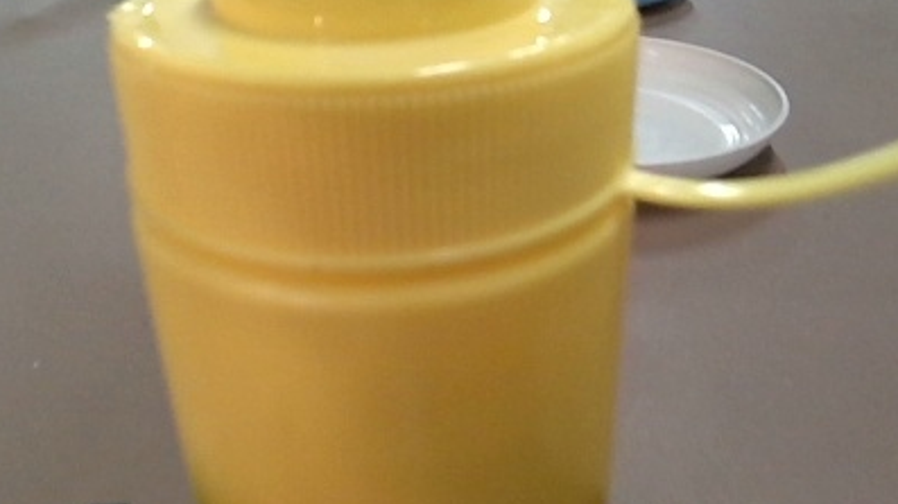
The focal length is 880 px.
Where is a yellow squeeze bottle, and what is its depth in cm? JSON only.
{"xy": [381, 231], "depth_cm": 9.6}
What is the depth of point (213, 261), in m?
0.102
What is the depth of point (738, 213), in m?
0.392
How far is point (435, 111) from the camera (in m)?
0.091
